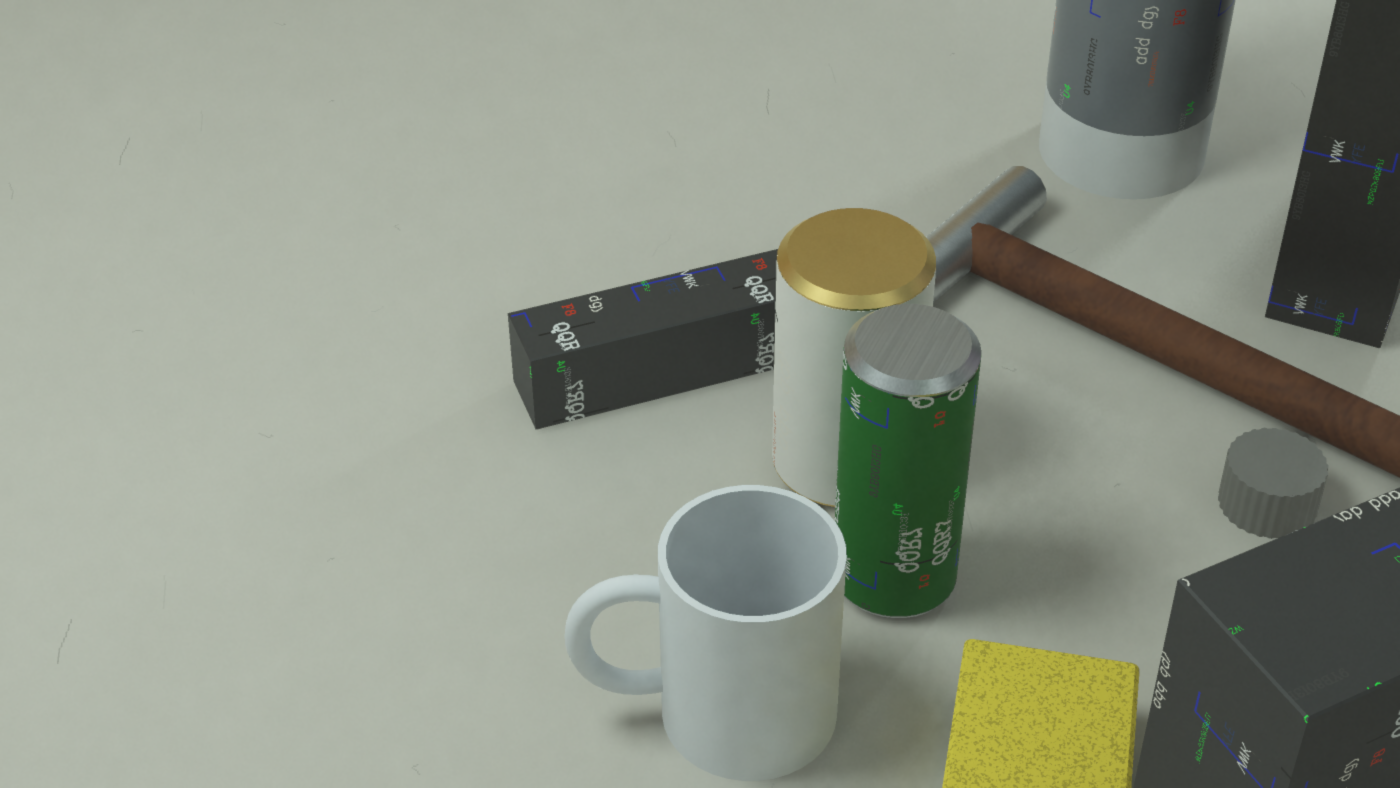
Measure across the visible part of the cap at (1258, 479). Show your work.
Actual size ≈ 4.2 cm
Edge pixels: (1223, 471), (1321, 495)
Size in the image = sqrt((1321 - 1223)^2 + (495 - 471)^2) = 101 px
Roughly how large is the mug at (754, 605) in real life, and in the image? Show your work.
Actual size ≈ 10.8 cm
Edge pixels: (663, 720), (828, 514)
Size in the image = sqrt((828 - 663)^2 + (720 - 514)^2) = 264 px
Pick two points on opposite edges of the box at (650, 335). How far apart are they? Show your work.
Actual size ≈ 5.5 cm
Edge pixels: (637, 282), (665, 396)
Size in the image = sqrt((665 - 637)^2 + (396 - 282)^2) = 117 px
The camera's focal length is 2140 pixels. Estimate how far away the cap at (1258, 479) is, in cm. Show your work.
Depth = focal length * actual size / size in the image = 2140 * 4.2 / 101 = 89.0 cm
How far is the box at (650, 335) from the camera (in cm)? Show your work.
Depth = focal length * actual size / size in the image = 2140 * 5.5 / 117 = 100.6 cm
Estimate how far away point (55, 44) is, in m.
1.225
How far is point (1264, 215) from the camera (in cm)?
110.1
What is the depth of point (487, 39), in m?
1.226
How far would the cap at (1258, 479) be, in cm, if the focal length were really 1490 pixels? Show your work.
Depth = focal length * actual size / size in the image = 1490 * 4.2 / 101 = 62.0 cm
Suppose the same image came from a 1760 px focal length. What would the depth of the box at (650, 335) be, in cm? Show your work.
Depth = focal length * actual size / size in the image = 1760 * 5.5 / 117 = 82.7 cm
